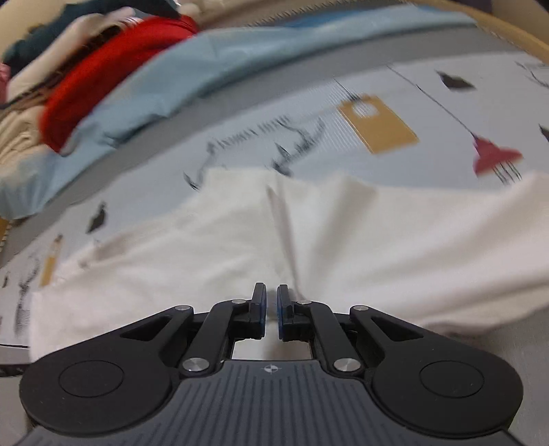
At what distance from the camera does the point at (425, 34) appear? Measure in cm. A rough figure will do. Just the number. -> 37
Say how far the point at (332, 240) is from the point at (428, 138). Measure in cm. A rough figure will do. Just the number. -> 15
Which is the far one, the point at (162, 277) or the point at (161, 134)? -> point at (161, 134)
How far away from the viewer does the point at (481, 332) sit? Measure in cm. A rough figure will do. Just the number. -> 11
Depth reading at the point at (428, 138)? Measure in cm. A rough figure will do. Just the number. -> 22
